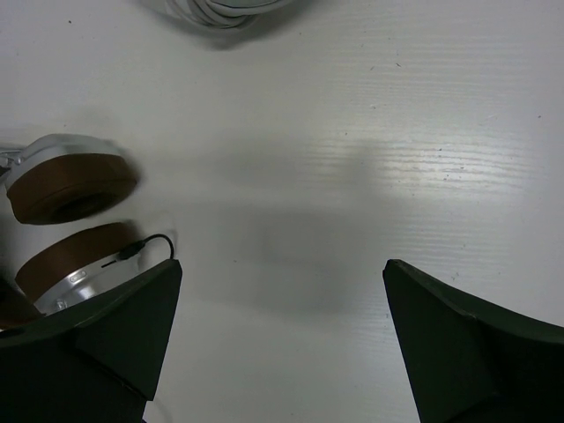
- the point at (x=49, y=22) to the point at (x=441, y=206) depth separation: 4.0 cm
- distance camera to the point at (x=282, y=131): 25.3 cm
- the point at (x=374, y=332) depth: 25.9 cm
- the point at (x=484, y=263) range from camera: 23.7 cm
- depth to the point at (x=414, y=77): 23.1 cm
- the point at (x=484, y=263) distance from the point at (x=441, y=206): 4.9 cm
- direct distance the point at (x=49, y=22)–the point at (x=414, y=77): 28.9 cm
